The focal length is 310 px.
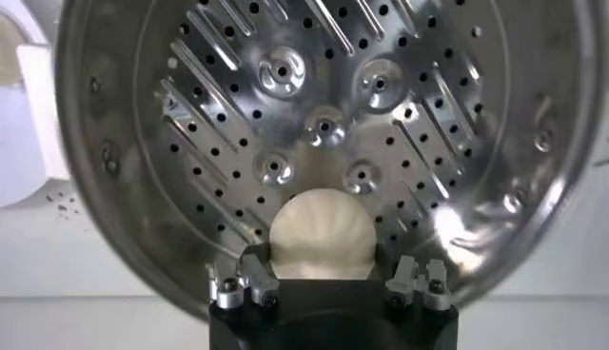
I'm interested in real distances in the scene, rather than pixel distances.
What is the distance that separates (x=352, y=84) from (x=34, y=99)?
18.9cm

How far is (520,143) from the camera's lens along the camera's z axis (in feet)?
0.70

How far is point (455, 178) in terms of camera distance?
24.7cm

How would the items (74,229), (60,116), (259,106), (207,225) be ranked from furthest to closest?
(74,229) > (207,225) > (259,106) > (60,116)

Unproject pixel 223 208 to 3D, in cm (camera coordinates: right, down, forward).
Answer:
(-7.0, 2.6, 25.5)

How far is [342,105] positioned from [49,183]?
40.1cm

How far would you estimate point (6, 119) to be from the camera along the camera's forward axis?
360 mm

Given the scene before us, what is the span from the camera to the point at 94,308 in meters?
0.46

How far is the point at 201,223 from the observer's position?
0.816 feet

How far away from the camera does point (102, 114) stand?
181mm

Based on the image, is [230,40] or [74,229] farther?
[74,229]

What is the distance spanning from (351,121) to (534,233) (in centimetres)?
14.3

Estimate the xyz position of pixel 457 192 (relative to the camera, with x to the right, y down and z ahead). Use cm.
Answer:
(12.0, 1.3, 24.9)

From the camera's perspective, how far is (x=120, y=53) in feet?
0.60

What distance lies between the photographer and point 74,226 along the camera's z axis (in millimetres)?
426

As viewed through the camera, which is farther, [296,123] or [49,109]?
[296,123]

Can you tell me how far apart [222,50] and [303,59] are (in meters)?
0.06

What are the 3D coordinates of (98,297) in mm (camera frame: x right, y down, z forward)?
(-322, 186, 474)

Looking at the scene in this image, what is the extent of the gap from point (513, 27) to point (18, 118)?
1.621 feet

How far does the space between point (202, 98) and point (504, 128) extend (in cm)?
21.8

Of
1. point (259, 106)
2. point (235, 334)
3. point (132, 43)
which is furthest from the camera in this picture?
point (259, 106)

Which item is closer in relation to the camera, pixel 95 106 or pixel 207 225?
pixel 95 106

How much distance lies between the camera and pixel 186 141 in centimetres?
23.2
